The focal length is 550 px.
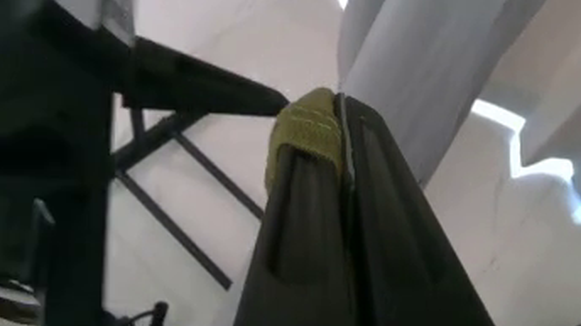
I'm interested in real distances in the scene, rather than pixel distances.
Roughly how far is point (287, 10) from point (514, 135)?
63.3 cm

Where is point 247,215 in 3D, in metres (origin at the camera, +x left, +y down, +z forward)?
(0.084, 0.100, 1.080)

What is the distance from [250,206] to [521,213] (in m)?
0.582

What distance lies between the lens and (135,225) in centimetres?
103.5

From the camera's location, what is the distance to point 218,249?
1037 mm

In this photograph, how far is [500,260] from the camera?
1.119 metres

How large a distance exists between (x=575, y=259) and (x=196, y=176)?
804 mm

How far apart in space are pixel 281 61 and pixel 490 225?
1.956ft

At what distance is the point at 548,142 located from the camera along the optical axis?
3.876 ft

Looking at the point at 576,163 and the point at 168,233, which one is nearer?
the point at 168,233

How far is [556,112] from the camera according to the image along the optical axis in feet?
3.784

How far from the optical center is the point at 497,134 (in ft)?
4.185

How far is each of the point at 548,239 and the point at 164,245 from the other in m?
0.789

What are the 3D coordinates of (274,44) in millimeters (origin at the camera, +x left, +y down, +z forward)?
(39, -291, 1324)

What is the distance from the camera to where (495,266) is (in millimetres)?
1113

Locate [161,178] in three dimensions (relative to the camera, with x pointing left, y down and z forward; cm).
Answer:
(25.7, 2.8, 109.3)

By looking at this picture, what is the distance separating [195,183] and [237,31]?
17.14 inches

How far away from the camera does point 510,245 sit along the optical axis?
114.1 centimetres

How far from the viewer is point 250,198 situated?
1096mm
